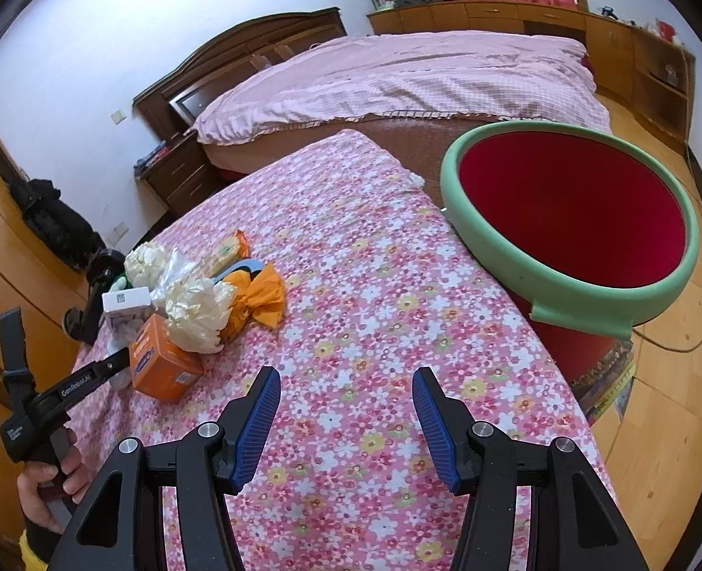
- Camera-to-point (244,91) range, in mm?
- About 1447 mm.
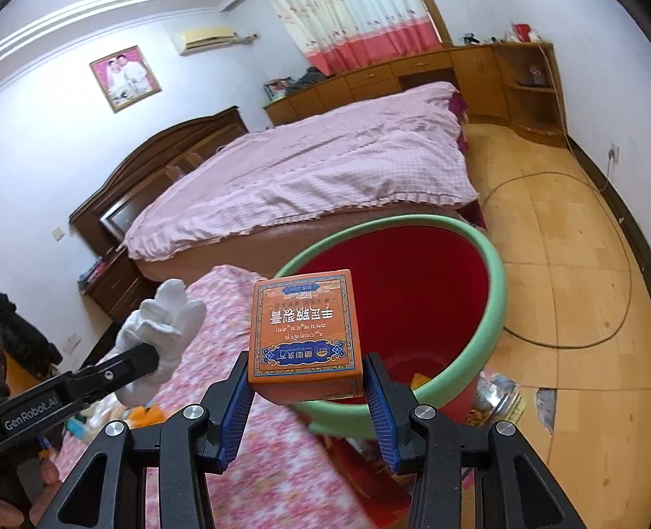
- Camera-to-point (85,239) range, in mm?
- About 1512 mm.
